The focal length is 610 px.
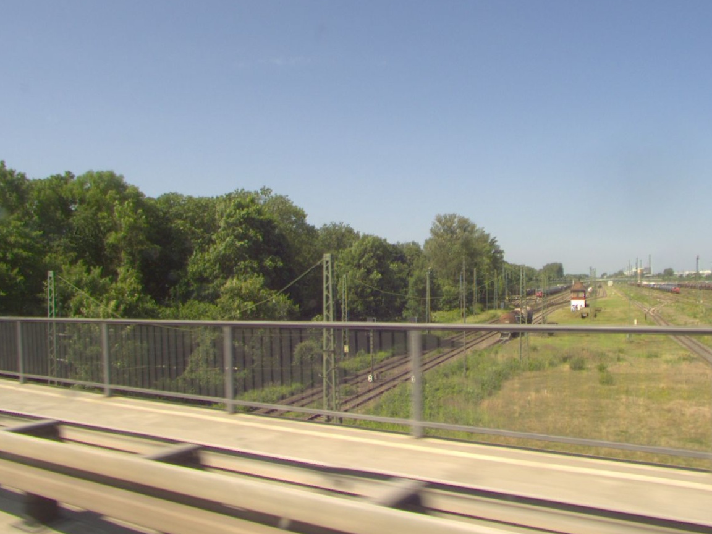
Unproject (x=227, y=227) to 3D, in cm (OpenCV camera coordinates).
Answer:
(-1600, -460, 7645)

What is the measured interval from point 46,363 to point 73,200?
78630mm

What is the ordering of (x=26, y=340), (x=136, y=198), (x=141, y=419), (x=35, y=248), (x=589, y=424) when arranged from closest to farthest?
1. (x=141, y=419)
2. (x=26, y=340)
3. (x=589, y=424)
4. (x=35, y=248)
5. (x=136, y=198)

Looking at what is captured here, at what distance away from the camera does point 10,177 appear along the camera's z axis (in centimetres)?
6813

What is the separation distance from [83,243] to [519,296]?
50.0 m

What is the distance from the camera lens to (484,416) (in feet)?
139

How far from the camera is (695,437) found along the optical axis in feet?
116

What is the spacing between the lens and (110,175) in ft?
248

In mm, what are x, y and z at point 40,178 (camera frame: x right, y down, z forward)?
(-40415, -10803, 80006)

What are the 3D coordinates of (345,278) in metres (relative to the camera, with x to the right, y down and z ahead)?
(-1.23, 1.40, 74.66)

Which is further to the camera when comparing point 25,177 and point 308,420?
point 25,177

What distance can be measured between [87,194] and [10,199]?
25.8ft

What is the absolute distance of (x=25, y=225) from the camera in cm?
7082

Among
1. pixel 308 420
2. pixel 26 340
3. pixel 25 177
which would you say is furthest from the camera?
pixel 25 177

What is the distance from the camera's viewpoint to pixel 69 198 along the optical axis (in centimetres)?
7591

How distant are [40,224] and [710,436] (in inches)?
2828

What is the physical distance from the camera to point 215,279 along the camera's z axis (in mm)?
75612

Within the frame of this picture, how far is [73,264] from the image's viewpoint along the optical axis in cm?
5949

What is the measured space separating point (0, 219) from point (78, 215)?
499 inches

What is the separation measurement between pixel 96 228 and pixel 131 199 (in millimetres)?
5772

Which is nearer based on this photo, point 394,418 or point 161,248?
point 394,418

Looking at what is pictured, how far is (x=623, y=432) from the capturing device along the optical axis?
1462 inches
